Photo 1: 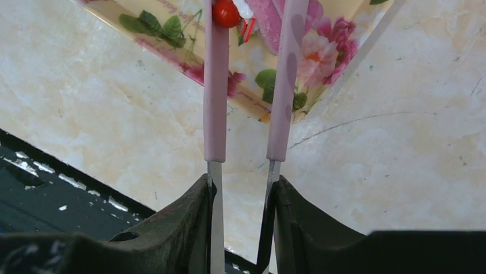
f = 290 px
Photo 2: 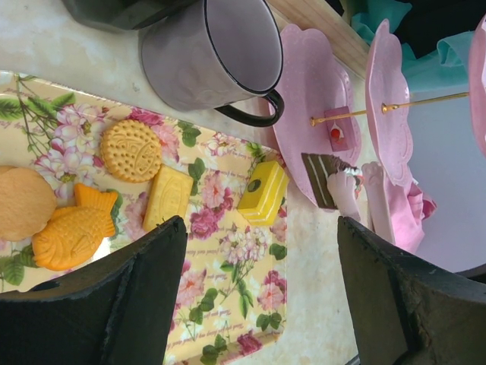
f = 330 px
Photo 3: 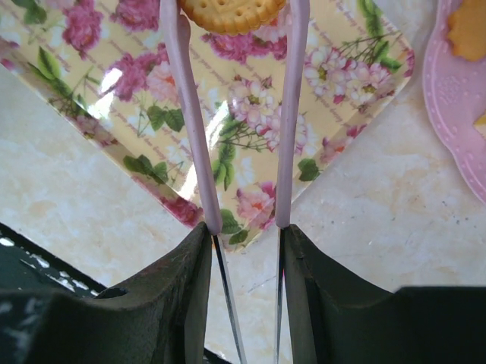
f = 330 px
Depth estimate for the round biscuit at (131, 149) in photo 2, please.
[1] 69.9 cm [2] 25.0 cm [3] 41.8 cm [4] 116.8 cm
[2] 25.0 cm
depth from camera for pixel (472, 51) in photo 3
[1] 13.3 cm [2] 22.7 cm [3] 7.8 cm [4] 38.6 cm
[2] 22.7 cm
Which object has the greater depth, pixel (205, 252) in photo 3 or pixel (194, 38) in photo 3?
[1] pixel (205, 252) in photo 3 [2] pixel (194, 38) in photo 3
[2] pixel (194, 38) in photo 3
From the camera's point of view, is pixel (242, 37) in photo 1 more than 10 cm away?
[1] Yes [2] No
[1] Yes
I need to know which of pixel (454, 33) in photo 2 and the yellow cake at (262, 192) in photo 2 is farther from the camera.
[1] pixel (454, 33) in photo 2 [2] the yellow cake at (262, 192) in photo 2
[1] pixel (454, 33) in photo 2
